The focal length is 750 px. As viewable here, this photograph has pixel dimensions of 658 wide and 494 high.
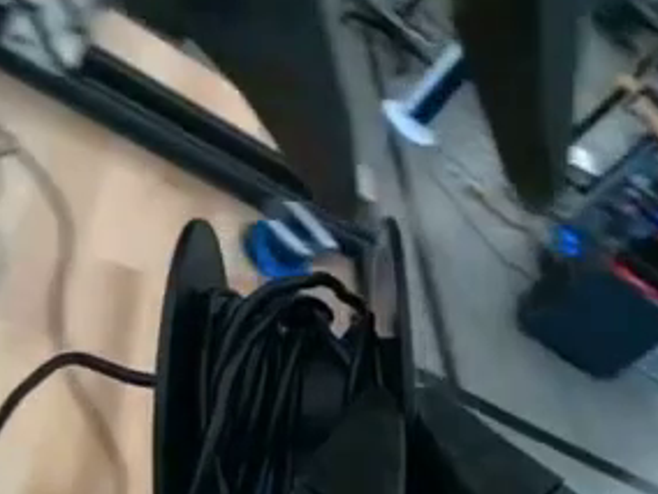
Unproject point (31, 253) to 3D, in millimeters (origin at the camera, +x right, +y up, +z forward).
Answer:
(-176, -5, 443)

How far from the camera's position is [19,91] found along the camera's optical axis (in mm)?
541

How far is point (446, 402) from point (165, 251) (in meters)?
0.448

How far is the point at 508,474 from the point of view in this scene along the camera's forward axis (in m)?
0.074

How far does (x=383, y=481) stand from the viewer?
0.073m

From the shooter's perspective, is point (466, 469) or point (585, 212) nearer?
point (466, 469)

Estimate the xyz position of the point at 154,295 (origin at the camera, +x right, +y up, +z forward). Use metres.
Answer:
(-0.113, -0.032, 0.485)

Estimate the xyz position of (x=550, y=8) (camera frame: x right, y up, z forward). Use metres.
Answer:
(0.047, 0.051, 0.163)

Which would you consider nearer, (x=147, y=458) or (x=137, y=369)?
(x=147, y=458)

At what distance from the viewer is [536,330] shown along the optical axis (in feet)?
9.230

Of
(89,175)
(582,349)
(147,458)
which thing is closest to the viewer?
(147,458)

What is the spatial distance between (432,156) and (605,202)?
2.800ft

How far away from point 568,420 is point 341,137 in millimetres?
2605

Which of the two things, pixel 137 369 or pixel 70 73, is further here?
pixel 70 73

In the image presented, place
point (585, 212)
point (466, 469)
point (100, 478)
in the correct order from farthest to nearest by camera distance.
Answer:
point (585, 212) → point (100, 478) → point (466, 469)

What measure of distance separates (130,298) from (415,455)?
40.7 cm

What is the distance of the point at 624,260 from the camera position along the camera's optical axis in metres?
2.896

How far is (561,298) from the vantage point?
2.735 meters

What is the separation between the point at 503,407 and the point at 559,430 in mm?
271

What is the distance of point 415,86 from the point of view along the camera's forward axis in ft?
12.165

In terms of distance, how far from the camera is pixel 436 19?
3817 mm

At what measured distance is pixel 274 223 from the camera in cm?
58.2

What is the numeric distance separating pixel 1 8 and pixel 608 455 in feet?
8.234
